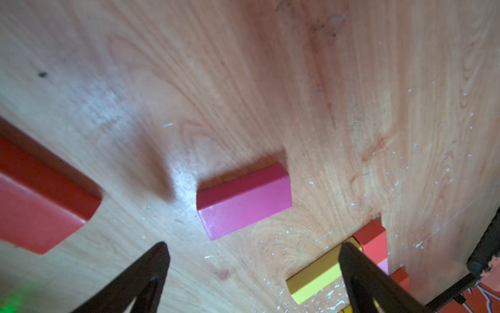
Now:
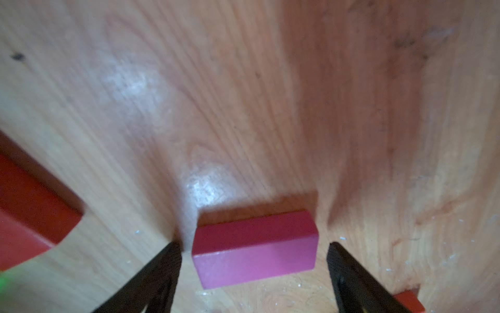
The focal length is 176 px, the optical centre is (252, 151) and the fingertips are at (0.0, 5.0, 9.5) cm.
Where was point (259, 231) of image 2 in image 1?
[245, 184]
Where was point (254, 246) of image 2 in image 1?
[243, 193]
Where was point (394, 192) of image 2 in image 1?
[340, 138]
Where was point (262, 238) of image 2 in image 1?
[248, 187]
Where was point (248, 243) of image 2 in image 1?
[238, 192]
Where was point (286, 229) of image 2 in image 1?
[265, 178]
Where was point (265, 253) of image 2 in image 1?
[253, 199]
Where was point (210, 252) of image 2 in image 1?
[210, 205]
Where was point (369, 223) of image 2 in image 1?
[328, 166]
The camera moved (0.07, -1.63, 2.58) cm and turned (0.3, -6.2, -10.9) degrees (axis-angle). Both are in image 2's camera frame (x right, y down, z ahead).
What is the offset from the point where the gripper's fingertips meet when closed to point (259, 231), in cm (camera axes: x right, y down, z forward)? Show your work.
In image 1: (245, 184)
Lens distortion: small
Corrected for the turn = (245, 184) rotated by (-0.3, 6.2, 10.9) degrees = (258, 185)
Disparity in y = 185 - 231 = -46 px
Pixels from centre = 185 - 151 = 34 px
Depth = (focal length * move down - pixels from centre * move ahead) / disparity = (176 * (-1.63) - 34 * 2.58) / (-46) = (-286.88 - 87.72) / (-46) = -374.6 / (-46) = 8.1 cm
Right of the camera ≈ 0.3 cm
Down from the camera ≈ 3.5 cm
Offset = (right, down, depth) - fingertips = (0.3, 3.5, 8.1) - (0.0, 5.0, 9.5) = (0.3, -1.5, -1.4) cm
Between the fingers? no
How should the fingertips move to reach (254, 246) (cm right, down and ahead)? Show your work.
In image 1: (243, 193)
Lens distortion: small
Corrected for the turn = (243, 193) rotated by (-0.3, 6.2, 10.9) degrees = (254, 193)
Disparity in y = 193 - 246 = -53 px
Pixels from centre = 193 - 151 = 42 px
Depth = (focal length * move down - pixels from centre * move ahead) / disparity = (176 * (-1.63) - 42 * 2.58) / (-53) = (-286.88 - 108.36) / (-53) = -395.24 / (-53) = 7.5 cm
Right of the camera ≈ 0.1 cm
Down from the camera ≈ 3.8 cm
Offset = (right, down, depth) - fingertips = (0.1, 3.8, 7.5) - (0.0, 5.0, 9.5) = (0.1, -1.2, -2.0) cm
Between the fingers? no
